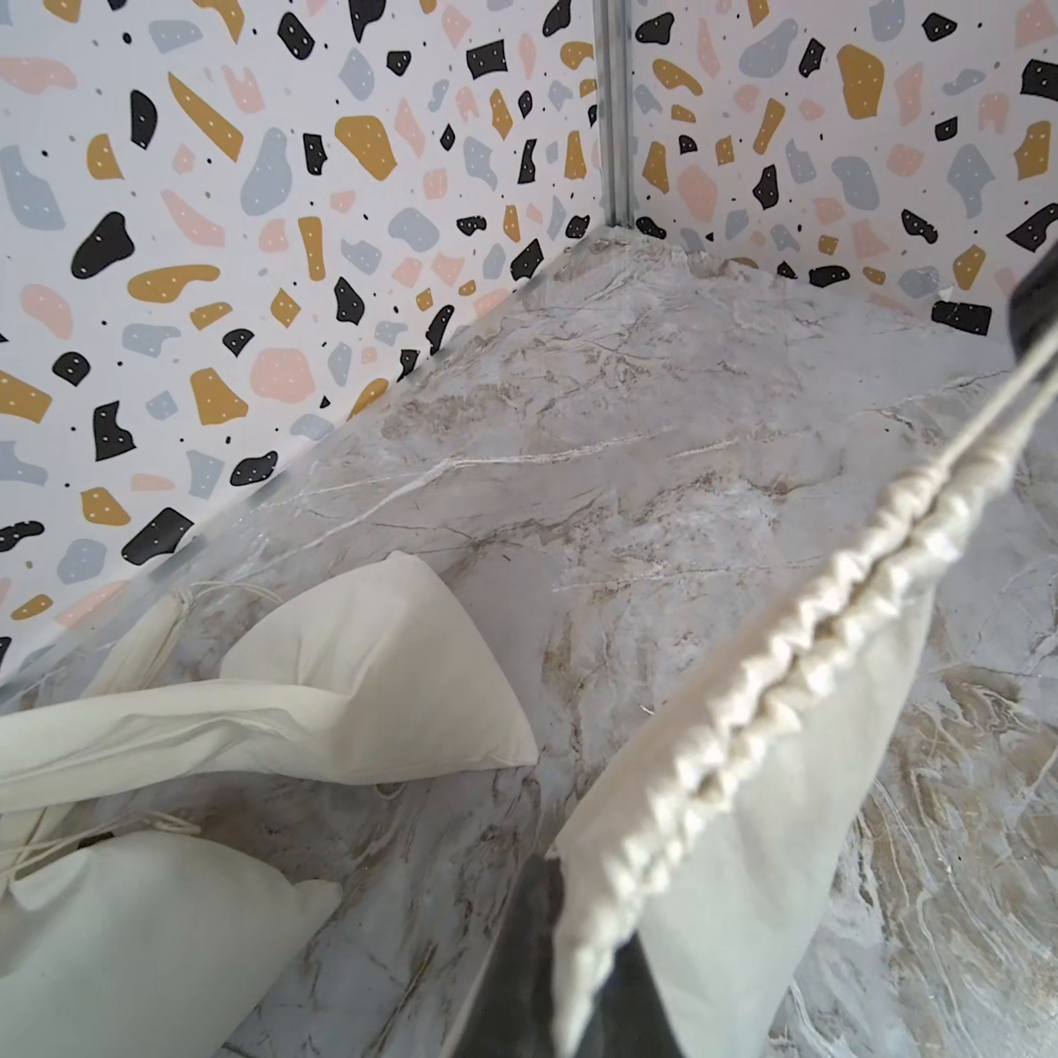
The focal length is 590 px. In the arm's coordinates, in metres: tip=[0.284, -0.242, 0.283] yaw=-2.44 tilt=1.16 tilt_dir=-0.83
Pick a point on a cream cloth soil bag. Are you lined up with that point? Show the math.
Cream cloth soil bag: at (124, 953)
Where the gripper would land if lowered straight down: (570, 885)
Error right in the image ≈ -0.211 m
Error up in the image ≈ 0.016 m (as if seen from straight overhead; perspective puts the point's pixel below the landing spot)
Image right, in the arm's axes = (cos(yaw), sin(yaw)) = (cos(-2.44), sin(-2.44)) = (-0.764, -0.645)
Image up, in the arm's axes = (-sin(yaw), cos(yaw)) = (0.645, -0.764)
Move = error right × image right + error up × image up = -0.211 × (-0.764, -0.645) + 0.016 × (0.645, -0.764) = (0.172, 0.124) m
New position = tip + move = (0.284, -0.242) + (0.172, 0.124) = (0.456, -0.118) m
Distance to move = √(0.172² + 0.124²) = 0.212 m
Lined up (within 0.02 m)? 0.212 ≥ 0.02, so no
